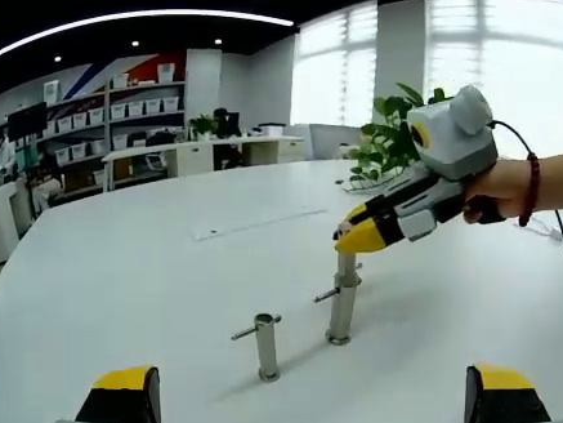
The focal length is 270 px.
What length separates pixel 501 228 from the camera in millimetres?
551

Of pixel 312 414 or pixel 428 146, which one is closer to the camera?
pixel 312 414

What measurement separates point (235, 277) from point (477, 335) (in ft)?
1.002

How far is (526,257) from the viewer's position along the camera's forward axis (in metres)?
0.393

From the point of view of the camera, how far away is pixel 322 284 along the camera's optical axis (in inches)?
12.98

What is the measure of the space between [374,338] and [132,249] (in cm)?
40.3

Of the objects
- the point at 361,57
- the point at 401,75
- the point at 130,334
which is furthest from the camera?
the point at 361,57

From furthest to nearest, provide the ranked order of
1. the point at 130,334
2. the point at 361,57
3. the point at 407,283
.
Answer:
the point at 361,57
the point at 407,283
the point at 130,334

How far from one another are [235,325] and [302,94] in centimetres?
457.3

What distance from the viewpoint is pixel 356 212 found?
0.284 m

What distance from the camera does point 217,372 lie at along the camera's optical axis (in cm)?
19.9

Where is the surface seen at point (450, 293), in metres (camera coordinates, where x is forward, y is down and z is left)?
(0.299, 0.103, -0.223)

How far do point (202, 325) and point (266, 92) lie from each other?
217.46 inches

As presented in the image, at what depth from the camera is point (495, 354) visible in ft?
0.614

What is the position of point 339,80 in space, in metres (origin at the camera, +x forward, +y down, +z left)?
(3.532, -1.898, -0.774)

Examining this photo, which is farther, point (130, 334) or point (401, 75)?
point (401, 75)

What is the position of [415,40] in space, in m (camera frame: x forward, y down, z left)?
(2.262, -1.913, -1.352)

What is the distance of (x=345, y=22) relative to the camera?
10.558 ft

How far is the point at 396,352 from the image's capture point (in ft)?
0.700

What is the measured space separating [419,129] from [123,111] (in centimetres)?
535.3

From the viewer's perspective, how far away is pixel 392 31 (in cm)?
249.1

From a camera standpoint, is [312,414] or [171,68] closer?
[312,414]

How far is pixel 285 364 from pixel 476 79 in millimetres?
2792
